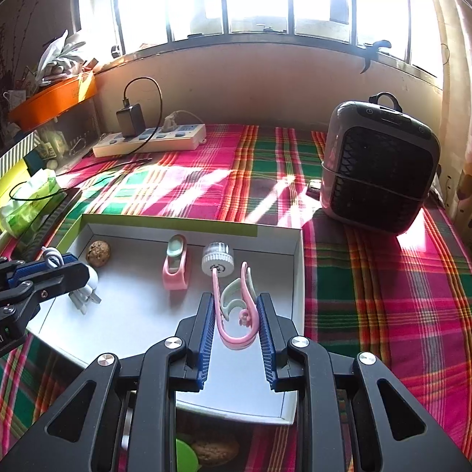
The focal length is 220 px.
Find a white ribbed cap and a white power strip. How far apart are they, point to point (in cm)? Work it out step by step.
White ribbed cap: at (218, 258), depth ≈ 17.4 cm
White power strip: at (153, 143), depth ≈ 37.0 cm
Offset in the image plane ≈ 24.1 cm
Depth offset = 37.0 - 17.4 = 19.6 cm
Total distance = sqrt(offset in the image plane^2 + depth offset^2) = sqrt(24.1^2 + 19.6^2) = 31.1 cm
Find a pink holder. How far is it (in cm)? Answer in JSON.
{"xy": [175, 267], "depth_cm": 18.1}
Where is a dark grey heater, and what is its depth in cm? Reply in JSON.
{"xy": [378, 163], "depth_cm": 15.9}
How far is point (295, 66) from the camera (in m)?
0.35
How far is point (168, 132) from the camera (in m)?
0.38
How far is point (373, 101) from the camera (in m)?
0.17
